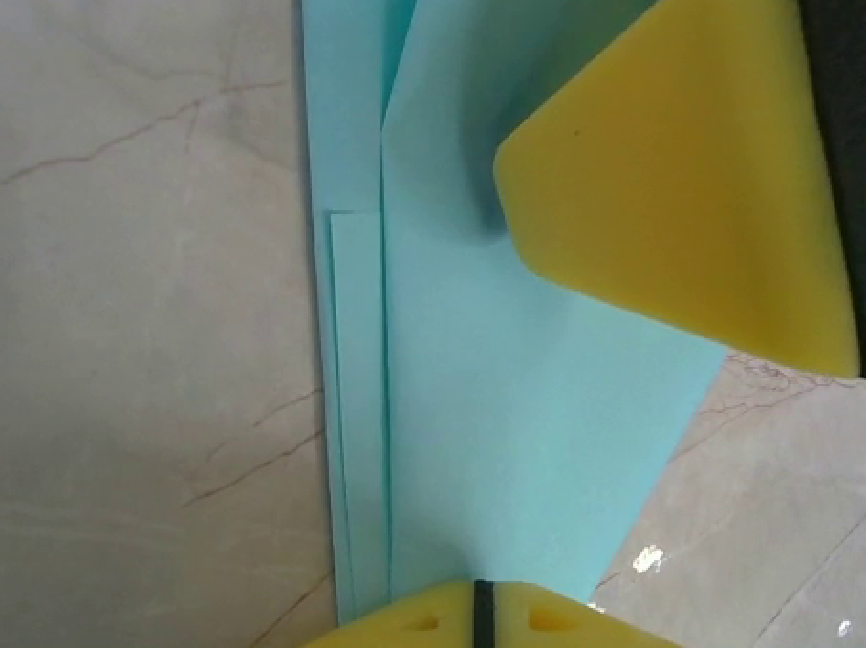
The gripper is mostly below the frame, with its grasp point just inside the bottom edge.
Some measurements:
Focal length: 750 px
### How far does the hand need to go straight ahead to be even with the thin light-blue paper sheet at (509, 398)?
Estimated 14 mm.

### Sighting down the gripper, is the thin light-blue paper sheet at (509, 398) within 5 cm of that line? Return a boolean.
True

